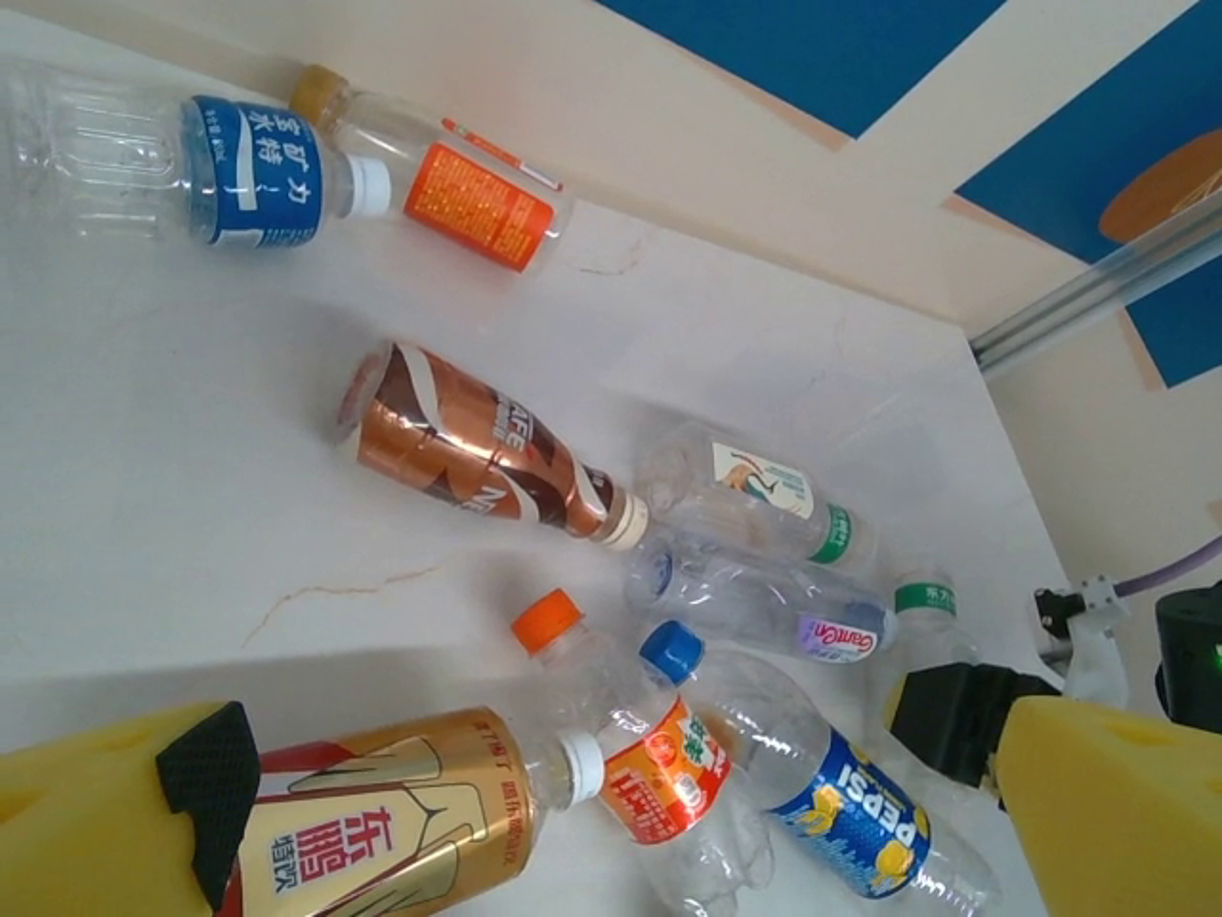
Operator: Tap the brown bottle @ column 426, row 425 on its right side, camera view. Does the brown bottle @ column 426, row 425 end up closer or farther, relative to the orange-label bottle @ column 663, row 782?
Robot: farther
Operator: In the camera image, which way does the gripper travel when it goes straight from the brown bottle @ column 426, row 425 over to the orange-label bottle @ column 663, row 782: right or left?
Robot: right
